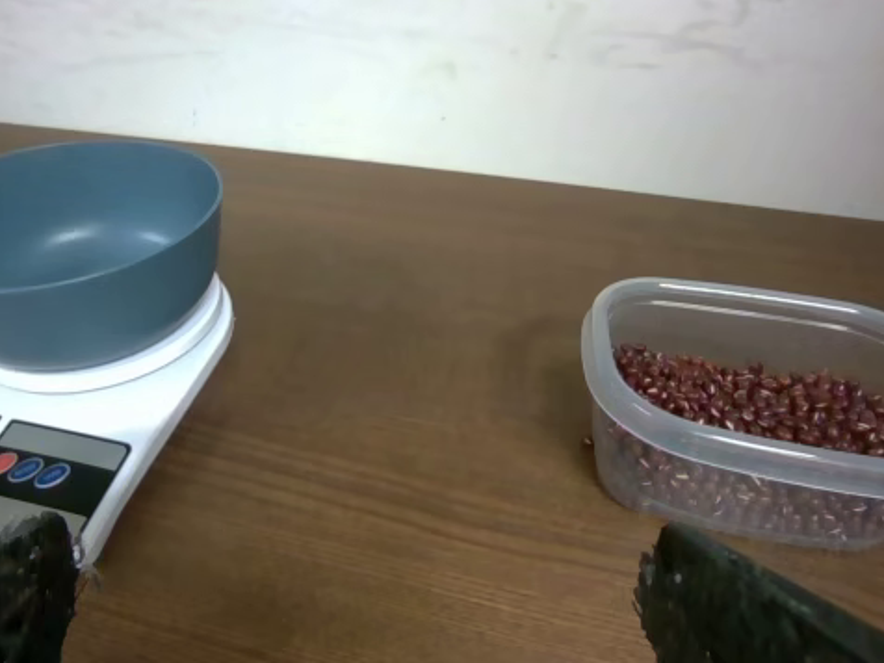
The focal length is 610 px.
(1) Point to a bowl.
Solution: (56, 246)
